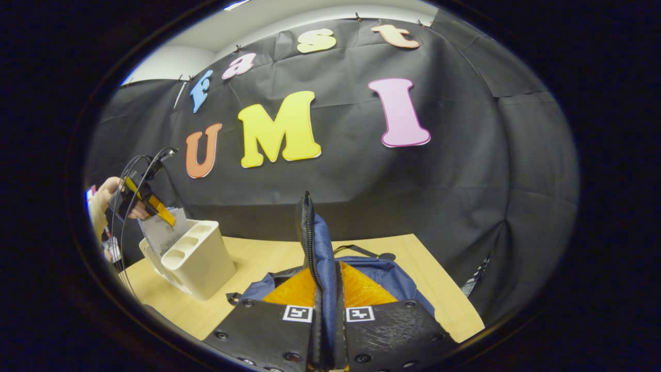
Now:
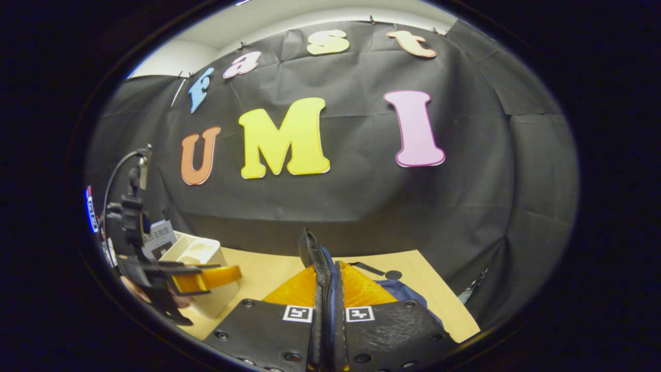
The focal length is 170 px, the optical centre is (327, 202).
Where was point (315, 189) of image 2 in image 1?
[308, 173]
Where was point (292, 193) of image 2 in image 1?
[287, 178]
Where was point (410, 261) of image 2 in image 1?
[406, 245]
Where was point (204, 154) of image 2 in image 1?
[207, 149]
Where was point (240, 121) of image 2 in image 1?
[239, 116]
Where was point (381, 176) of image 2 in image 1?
[369, 157]
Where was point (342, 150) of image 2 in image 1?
[332, 135]
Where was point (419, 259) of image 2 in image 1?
[415, 243]
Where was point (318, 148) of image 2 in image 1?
[309, 135]
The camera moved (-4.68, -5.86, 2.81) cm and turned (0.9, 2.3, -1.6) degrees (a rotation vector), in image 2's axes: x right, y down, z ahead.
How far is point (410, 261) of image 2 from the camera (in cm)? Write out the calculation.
Same point in image 1: (406, 245)
Lens distortion: too large to triangulate
Estimated depth: about 53.7 cm
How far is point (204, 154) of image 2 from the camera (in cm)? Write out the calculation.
Same point in image 1: (207, 149)
Lens distortion: too large to triangulate
Estimated depth: about 60.7 cm
